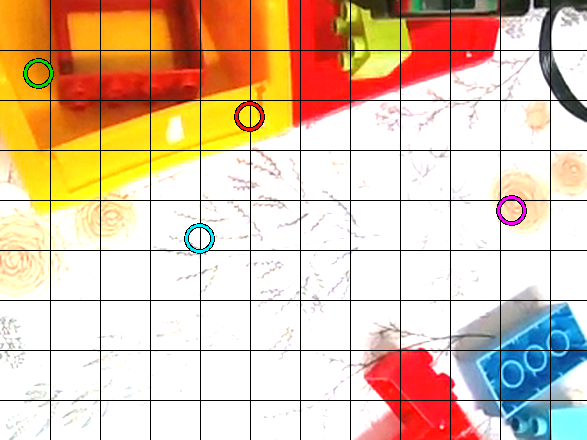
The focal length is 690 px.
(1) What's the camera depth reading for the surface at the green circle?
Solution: Approximately 0.321m.
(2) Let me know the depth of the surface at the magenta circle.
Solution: Approximately 0.381m.
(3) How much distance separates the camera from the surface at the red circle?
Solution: Approximately 0.309m.
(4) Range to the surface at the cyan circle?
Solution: Approximately 0.329m.
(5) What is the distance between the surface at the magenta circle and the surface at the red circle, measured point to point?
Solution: Approximately 0.163m.
